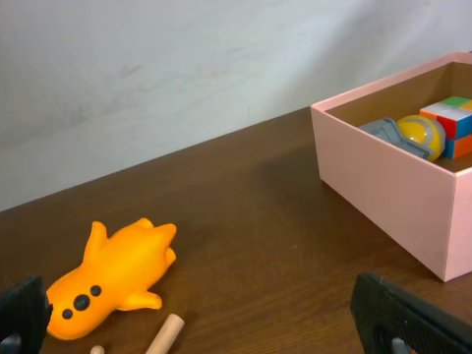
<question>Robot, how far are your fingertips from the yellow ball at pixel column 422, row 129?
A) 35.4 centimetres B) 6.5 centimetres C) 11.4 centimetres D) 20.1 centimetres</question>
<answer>A)</answer>
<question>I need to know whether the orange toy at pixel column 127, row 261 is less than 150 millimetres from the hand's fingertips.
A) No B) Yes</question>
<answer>A)</answer>
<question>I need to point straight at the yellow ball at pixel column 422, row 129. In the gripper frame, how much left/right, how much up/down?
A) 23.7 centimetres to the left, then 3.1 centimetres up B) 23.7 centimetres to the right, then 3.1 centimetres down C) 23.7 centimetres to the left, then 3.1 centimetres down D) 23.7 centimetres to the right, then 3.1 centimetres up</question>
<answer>B)</answer>
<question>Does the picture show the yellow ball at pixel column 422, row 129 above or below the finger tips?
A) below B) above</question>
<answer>B)</answer>
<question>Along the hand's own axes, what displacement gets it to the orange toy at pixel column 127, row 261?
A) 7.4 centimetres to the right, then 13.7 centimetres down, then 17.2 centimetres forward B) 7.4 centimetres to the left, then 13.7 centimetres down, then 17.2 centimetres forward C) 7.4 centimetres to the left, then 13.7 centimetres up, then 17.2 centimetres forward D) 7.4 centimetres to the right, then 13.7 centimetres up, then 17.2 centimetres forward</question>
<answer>B)</answer>
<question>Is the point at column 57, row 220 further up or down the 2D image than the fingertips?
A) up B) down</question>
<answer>A)</answer>
